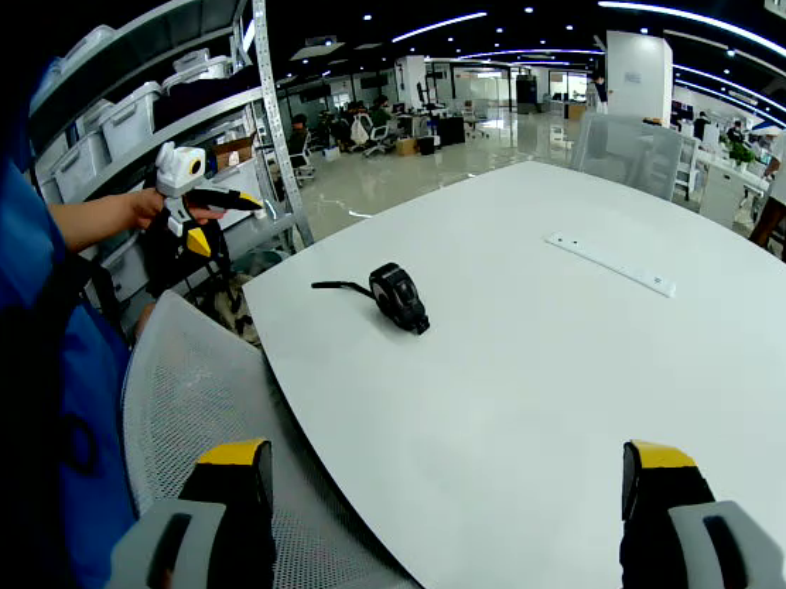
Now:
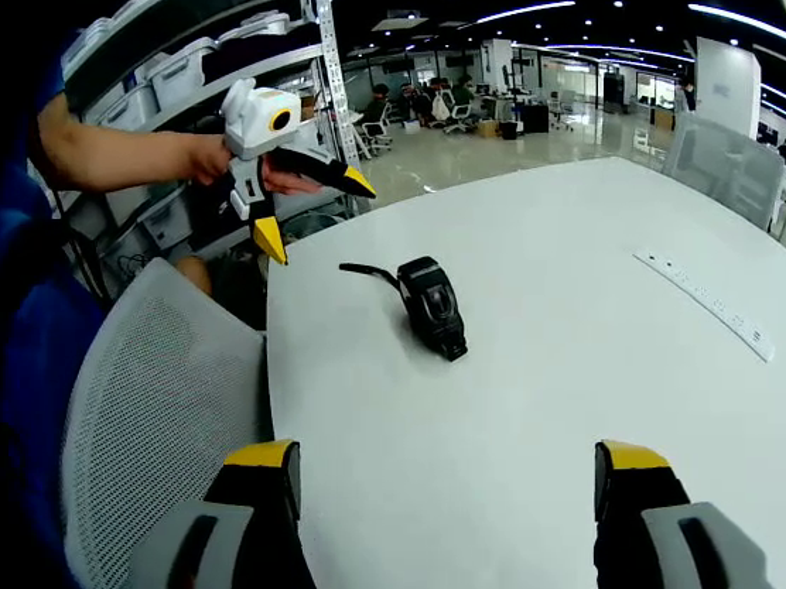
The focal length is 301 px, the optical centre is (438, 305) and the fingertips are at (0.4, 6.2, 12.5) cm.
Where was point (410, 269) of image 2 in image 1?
[381, 272]
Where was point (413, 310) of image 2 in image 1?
[385, 302]
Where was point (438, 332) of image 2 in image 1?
[407, 314]
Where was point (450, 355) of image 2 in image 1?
[418, 330]
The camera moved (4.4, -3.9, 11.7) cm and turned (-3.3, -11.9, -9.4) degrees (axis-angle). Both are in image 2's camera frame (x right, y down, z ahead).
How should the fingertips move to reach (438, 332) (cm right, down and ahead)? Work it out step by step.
Same point in image 1: (407, 314)
Lens distortion: small
Corrected for the turn = (407, 314) rotated by (3.3, 11.9, 9.4) degrees = (470, 297)
Parallax in y = 297 - 332 = -35 px
Pixels from centre = 297 - 305 = -8 px
Depth = (focal length · move down - pixels from centre · move ahead) / parallax = (301 · (-3.9) - (-8) · 11.7) / (-35) = (-1173.9 - (-93.6)) / (-35) = -1080.3 / (-35) = 30.9 cm
Right of the camera = (x - centre x) · depth / focal length = (438 - 438) · 30.9 / 301 = 0.0 cm
Down from the camera = (y - centre y) · depth / focal length = (332 - 305) · 30.9 / 301 = 2.8 cm
From the fingertips = (right, down, depth) - fingertips = (0.0, 2.8, 30.9) - (0.4, 6.2, 12.5) = (-0.4, -3.4, 18.4) cm
Between the fingers? no
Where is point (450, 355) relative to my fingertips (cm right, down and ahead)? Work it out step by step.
Same point in image 1: (418, 330)
Lens distortion: small
Corrected for the turn = (418, 330) rotated by (3.3, 11.9, 9.4) degrees = (478, 314)
Parallax in y = 314 - 355 = -41 px
Pixels from centre = 314 - 305 = 9 px
Depth = (focal length · move down - pixels from centre · move ahead) / parallax = (301 · (-3.9) - 9 · 11.7) / (-41) = (-1173.9 - 105.3) / (-41) = -1279.2 / (-41) = 31.2 cm
Right of the camera = (x - centre x) · depth / focal length = (450 - 438) · 31.2 / 301 = 1.2 cm
Down from the camera = (y - centre y) · depth / focal length = (355 - 305) · 31.2 / 301 = 5.2 cm
From the fingertips = (right, down, depth) - fingertips = (1.2, 5.2, 31.2) - (0.4, 6.2, 12.5) = (0.8, -1.0, 18.7) cm
Between the fingers? no
